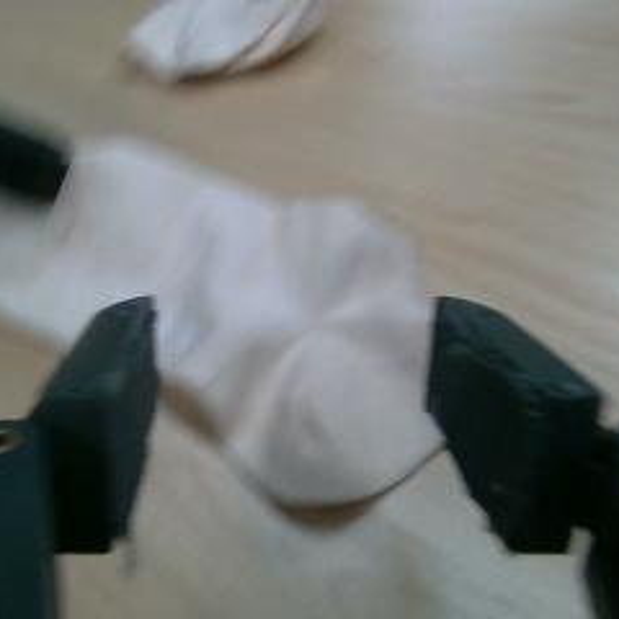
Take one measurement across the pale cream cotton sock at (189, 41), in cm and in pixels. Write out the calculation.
True size ≈ 9.3 cm
Edges: (127, 41), (303, 41)
Apparent size = 303 − 127 = 176 px
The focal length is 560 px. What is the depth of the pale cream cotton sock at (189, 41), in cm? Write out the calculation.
Depth = focal length × true size / apparent size = 560 × 9.3 / 176 = 29.6 cm
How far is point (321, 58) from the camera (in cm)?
28.8
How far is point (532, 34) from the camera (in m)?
0.278
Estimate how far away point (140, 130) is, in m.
0.264
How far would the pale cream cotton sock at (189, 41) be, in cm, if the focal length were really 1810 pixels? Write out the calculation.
Depth = focal length × true size / apparent size = 1810 × 9.3 / 176 = 95.6 cm
